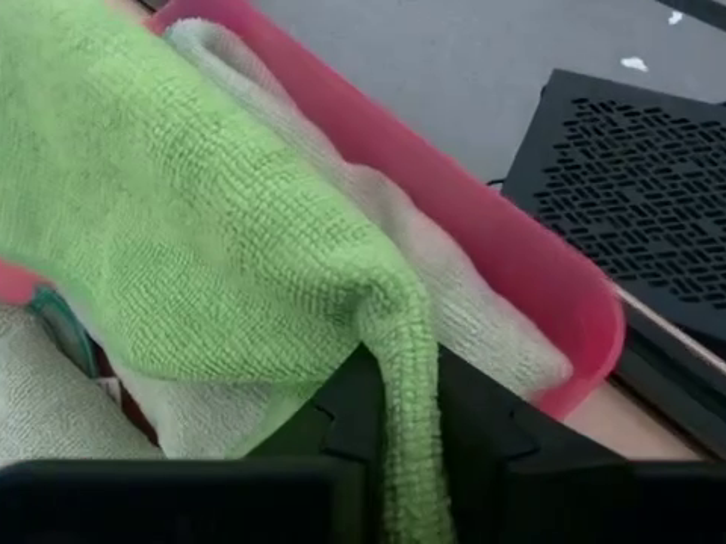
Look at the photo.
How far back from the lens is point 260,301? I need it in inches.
4.3 in

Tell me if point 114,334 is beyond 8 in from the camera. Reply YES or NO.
NO

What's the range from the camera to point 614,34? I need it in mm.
1227 mm

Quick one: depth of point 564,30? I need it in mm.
1253 mm

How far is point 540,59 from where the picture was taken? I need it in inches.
48.3 in

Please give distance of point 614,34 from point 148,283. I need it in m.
1.425 m

